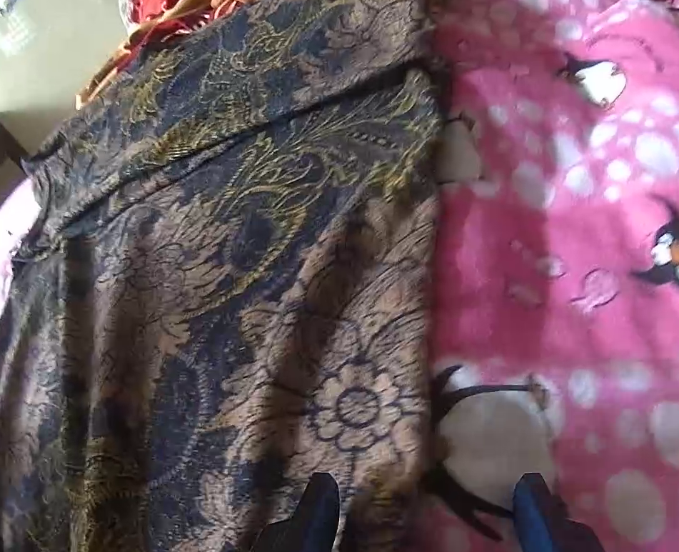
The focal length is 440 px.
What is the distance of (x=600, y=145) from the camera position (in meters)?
0.17

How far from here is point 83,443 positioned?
18.4 centimetres

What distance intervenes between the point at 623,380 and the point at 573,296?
36 mm

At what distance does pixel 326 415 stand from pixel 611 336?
0.322ft

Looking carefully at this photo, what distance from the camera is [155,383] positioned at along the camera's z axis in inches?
7.37

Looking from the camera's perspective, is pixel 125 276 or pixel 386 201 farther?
pixel 125 276

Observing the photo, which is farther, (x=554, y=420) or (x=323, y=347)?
(x=323, y=347)

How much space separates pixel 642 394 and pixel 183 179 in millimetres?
282

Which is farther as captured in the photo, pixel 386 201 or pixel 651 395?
pixel 386 201

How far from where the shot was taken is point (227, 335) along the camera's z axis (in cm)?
17.9

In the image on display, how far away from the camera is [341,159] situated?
210mm

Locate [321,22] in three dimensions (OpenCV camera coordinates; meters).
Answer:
(-0.019, -0.164, 0.251)

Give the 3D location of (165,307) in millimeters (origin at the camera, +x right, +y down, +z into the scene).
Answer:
(-89, 12, 214)

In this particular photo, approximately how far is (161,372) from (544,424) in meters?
0.16

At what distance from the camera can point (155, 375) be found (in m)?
0.19

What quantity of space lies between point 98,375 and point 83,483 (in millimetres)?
54

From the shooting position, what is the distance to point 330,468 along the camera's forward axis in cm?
12.4

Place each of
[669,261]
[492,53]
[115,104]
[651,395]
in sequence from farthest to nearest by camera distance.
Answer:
1. [115,104]
2. [492,53]
3. [669,261]
4. [651,395]

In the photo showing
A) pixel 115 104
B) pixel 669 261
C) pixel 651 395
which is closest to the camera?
pixel 651 395

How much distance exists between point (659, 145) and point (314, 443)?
0.614ft

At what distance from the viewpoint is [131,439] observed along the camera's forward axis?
175mm

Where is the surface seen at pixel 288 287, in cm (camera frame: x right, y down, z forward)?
(-2.1, 0.4, 17.9)

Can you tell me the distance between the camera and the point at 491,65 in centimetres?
20.8
